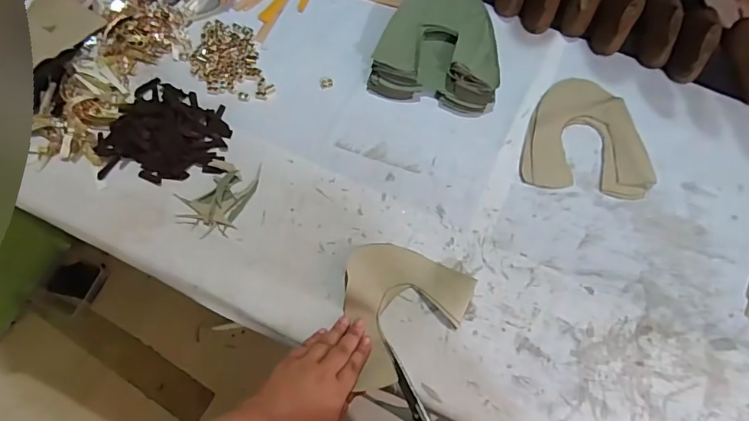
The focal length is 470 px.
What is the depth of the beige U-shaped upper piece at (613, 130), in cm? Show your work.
Edges: (519, 169), (654, 170)
Real size: about 18.4 cm
Size in pixels = sqrt((654 - 519)^2 + (170 - 169)^2) = 135 px
Distance = focal length * real size / size in pixels = 470 * 18.4 / 135 = 64.1 cm
